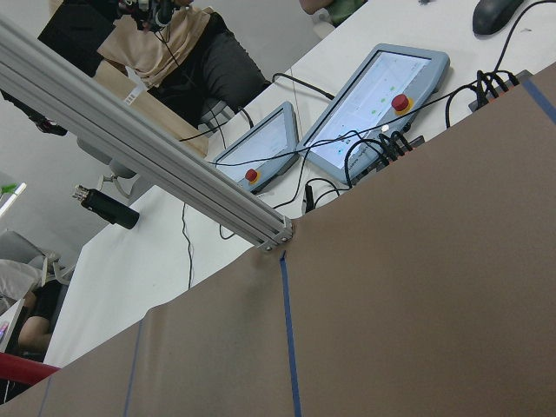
Distance from camera to point <340, 148> minus distance to point <519, 109>: what is it? Answer: 32.1 centimetres
Is point <87, 327> set back farther from the camera than point <431, 251>? Answer: Yes
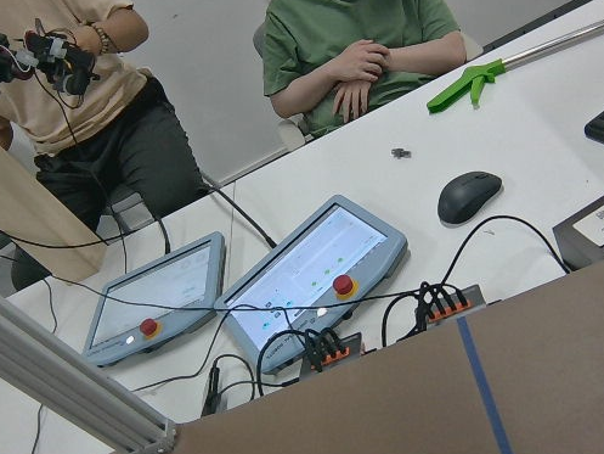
Is point <400, 380> set back farther from the camera than point <555, 143>? Answer: No
